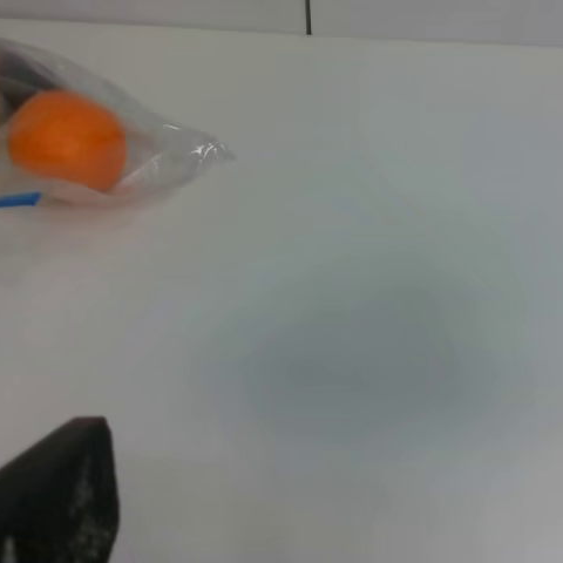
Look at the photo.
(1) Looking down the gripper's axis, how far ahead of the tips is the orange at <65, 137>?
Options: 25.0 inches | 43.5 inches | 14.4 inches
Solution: 14.4 inches
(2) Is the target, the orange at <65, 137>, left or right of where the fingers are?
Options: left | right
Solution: left
